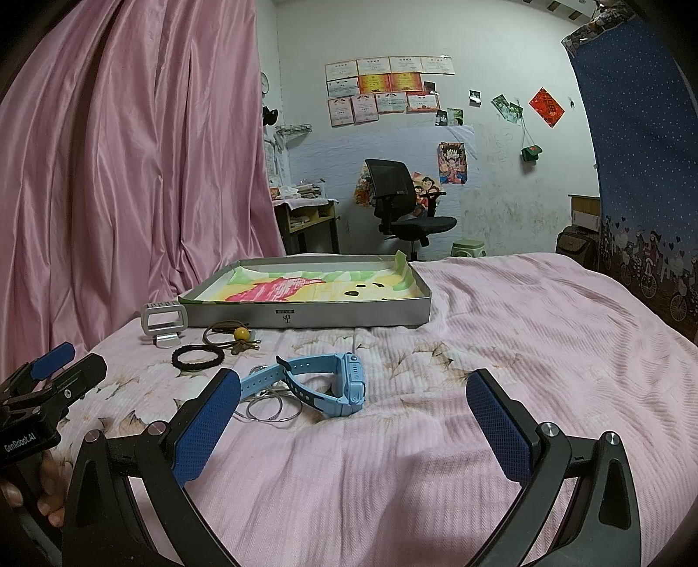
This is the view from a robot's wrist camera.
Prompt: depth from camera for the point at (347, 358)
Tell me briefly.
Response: Its depth is about 21.1 cm.

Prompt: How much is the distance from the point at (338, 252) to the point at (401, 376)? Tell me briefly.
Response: Somewhere around 213.7 cm.

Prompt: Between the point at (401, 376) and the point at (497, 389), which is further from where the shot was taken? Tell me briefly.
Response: The point at (401, 376).

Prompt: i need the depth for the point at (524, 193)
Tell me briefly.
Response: Maybe 188.6 cm.

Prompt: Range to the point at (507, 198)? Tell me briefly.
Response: Looks like 193.5 cm.

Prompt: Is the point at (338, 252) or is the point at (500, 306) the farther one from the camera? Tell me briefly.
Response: The point at (338, 252) is further.

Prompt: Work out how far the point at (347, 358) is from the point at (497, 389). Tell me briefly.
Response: Around 14.0 cm, point to point.

